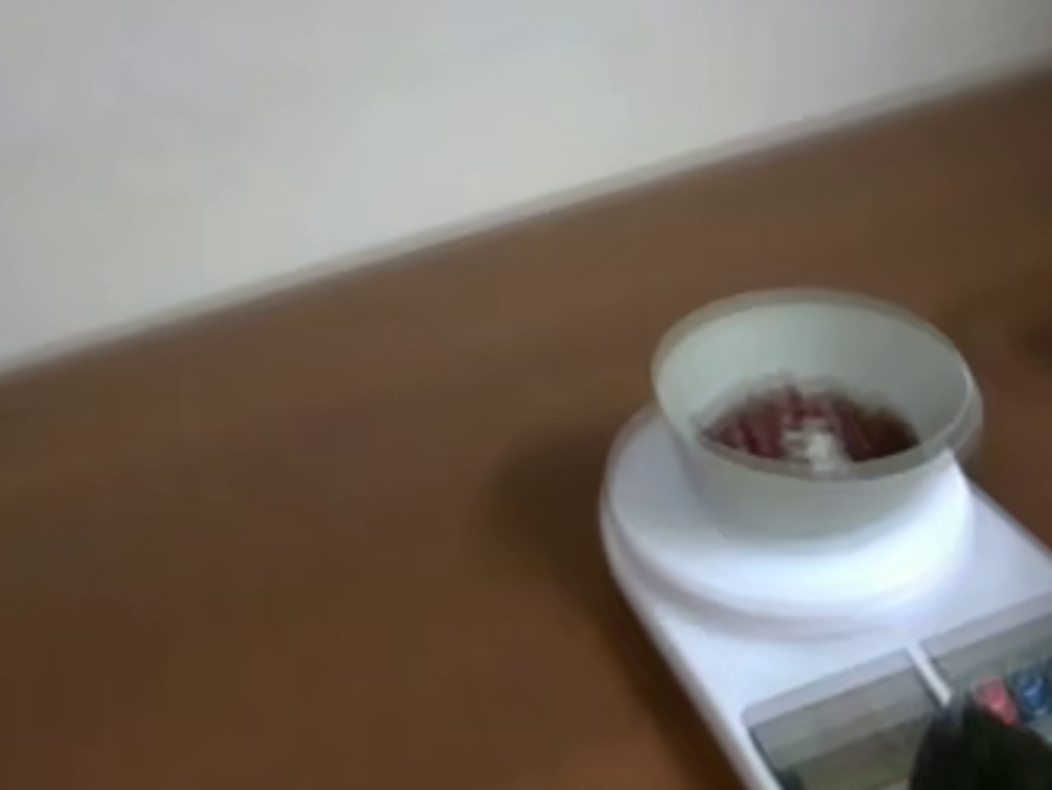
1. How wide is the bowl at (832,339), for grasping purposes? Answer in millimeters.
119 mm.
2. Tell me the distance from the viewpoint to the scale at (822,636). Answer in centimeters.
37.8 cm.
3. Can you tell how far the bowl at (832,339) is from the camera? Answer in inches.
17.5 in.
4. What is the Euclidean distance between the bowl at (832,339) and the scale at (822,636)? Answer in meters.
0.135 m.
